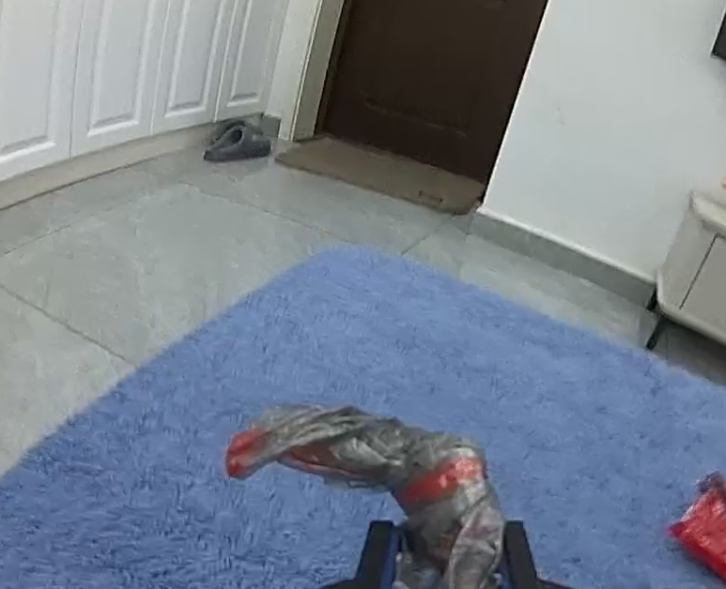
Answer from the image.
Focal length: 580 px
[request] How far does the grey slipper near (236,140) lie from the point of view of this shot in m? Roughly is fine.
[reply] 2.2
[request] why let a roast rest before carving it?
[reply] Resting lets the juices settle, so less runs out when you cut it.
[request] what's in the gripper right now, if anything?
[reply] a crumpled grey and red plastic item
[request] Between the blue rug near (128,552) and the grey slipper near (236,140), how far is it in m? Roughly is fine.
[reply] 2.2
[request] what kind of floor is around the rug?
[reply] It's a grey tiled floor.
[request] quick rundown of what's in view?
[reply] It's an indoor room with grey floor tiles, a fluffy blue rug, white cabinets on the left and a dark brown door with a mat in front. Grey footwear sits by the cabinets, and part of a light-coloured cabinet shows on the right. The gripper has a crumpled grey and red plastic item, and something red lies at the right edge.
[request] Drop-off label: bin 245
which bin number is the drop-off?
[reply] bin 245
